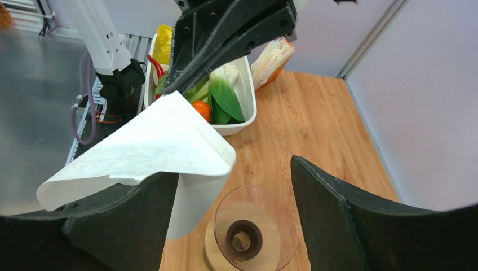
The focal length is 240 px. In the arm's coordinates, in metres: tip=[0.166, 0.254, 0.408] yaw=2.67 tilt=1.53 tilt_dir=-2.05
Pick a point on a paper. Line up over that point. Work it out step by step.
Paper: pixel (168, 141)
Spot straight below the gripper: (175, 266)
Error right in the image ≈ -0.037 m
Error up in the image ≈ 0.007 m
Image right, in the arm's axes = (cos(yaw), sin(yaw)) = (cos(2.67), sin(2.67)) = (-0.891, 0.454)
Image up, in the arm's axes = (-sin(yaw), cos(yaw)) = (-0.454, -0.891)
Move = error right × image right + error up × image up = -0.037 × (-0.891, 0.454) + 0.007 × (-0.454, -0.891) = (0.030, -0.023) m
Target = tip + move = (0.166, 0.254) + (0.030, -0.023) = (0.196, 0.231) m
Distance to move = √(0.030² + (-0.023)²) = 0.038 m
Lined up already (within 0.02 m)? 0.038 ≥ 0.02, so no
